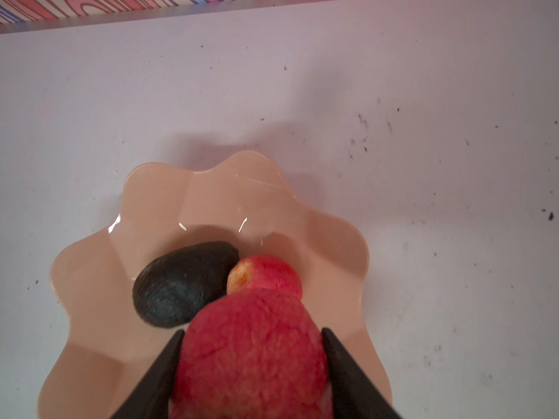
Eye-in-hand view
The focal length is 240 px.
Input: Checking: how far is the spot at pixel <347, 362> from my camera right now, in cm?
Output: Depth: 7.7 cm.
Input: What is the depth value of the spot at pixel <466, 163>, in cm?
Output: It's about 25.4 cm away.
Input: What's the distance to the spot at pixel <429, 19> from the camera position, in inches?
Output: It's roughly 11.2 in from the lens.
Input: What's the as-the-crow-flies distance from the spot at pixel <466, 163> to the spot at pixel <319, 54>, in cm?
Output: Estimated: 18.7 cm.
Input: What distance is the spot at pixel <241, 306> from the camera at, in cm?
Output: Its depth is about 8.3 cm.
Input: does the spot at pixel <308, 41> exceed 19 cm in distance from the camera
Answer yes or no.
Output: Yes
